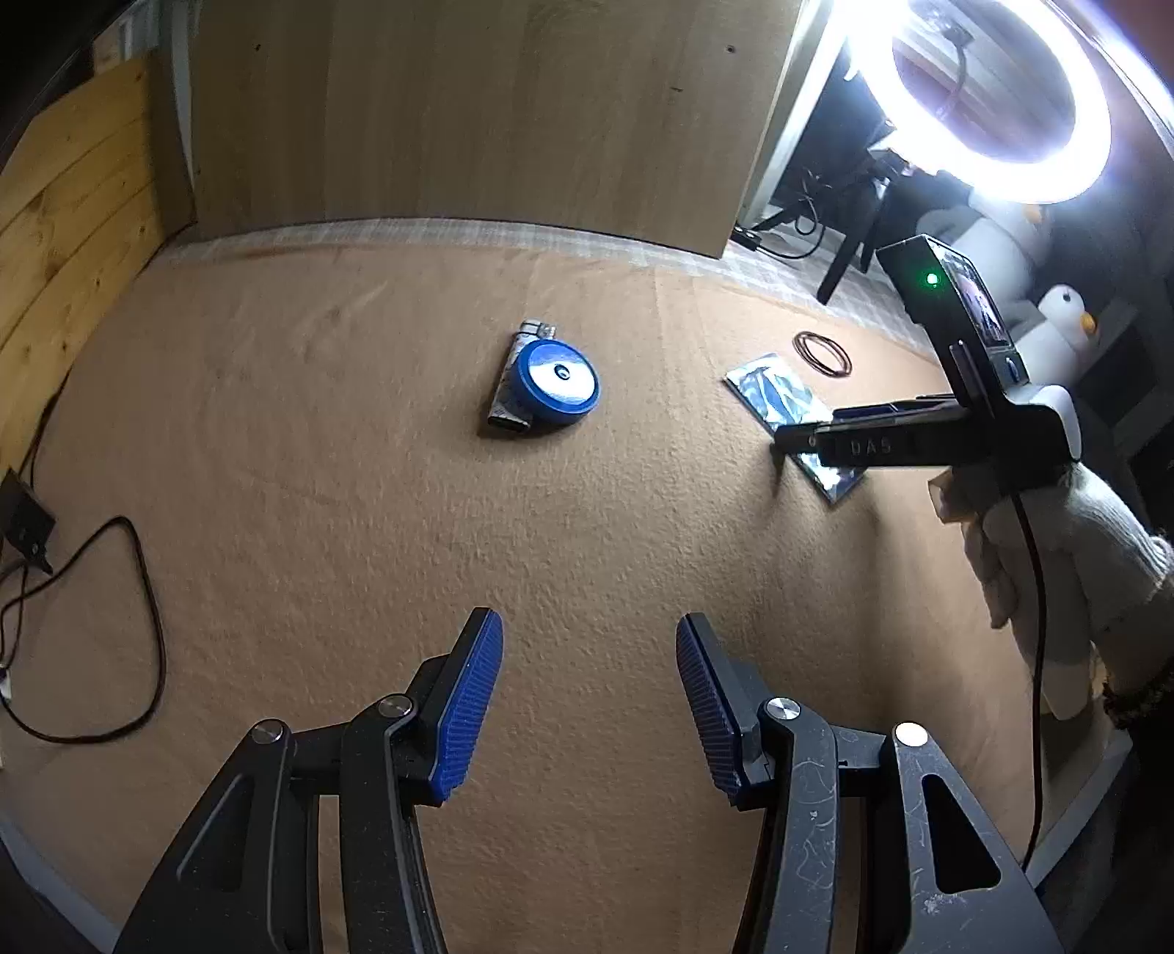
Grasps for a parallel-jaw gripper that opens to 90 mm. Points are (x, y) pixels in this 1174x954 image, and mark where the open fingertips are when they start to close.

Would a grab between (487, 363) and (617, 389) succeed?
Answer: Yes

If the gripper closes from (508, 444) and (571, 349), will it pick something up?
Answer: Yes

